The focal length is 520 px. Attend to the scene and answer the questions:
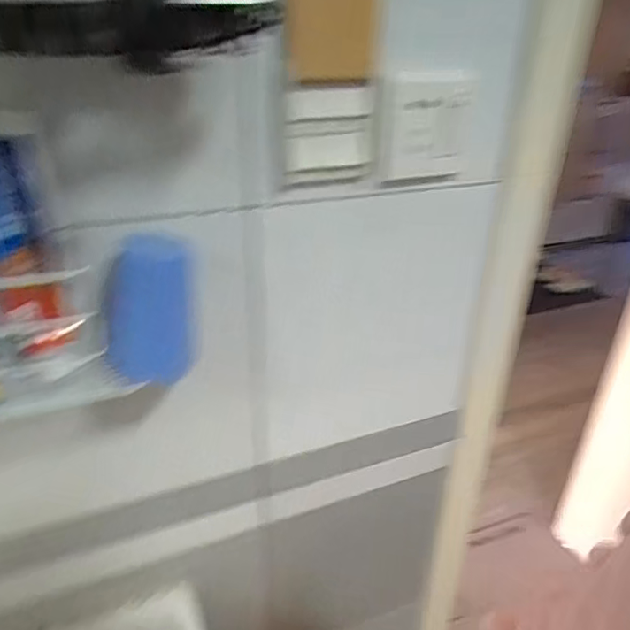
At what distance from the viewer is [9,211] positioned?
1.182 ft

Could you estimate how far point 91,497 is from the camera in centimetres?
52.6

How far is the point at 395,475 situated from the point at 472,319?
231mm

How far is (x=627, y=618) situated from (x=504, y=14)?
519 mm

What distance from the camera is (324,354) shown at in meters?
0.59

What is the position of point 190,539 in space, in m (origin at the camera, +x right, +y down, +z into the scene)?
(-0.144, 0.260, 0.605)

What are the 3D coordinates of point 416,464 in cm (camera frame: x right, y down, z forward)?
(13.7, 20.2, 70.6)

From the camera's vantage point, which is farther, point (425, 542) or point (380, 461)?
point (425, 542)

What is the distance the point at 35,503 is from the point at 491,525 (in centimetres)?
148.1

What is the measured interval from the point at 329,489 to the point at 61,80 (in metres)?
0.53

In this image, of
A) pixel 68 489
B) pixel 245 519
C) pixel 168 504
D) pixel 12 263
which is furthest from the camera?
pixel 245 519

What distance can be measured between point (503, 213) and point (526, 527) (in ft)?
4.68

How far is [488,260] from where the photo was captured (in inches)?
24.30

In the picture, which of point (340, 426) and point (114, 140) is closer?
point (114, 140)

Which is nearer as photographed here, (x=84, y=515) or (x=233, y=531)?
(x=84, y=515)

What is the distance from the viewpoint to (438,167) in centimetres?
49.3

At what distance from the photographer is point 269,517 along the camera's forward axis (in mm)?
641

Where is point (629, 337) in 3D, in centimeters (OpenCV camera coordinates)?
(72.0, 5.2, 119.7)

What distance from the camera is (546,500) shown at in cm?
170.3

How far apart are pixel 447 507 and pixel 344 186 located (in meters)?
0.53

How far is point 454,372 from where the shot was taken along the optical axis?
26.15 inches

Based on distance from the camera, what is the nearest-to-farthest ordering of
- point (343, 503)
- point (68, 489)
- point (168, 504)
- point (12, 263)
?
point (12, 263), point (68, 489), point (168, 504), point (343, 503)

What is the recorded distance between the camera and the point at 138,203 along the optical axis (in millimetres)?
414
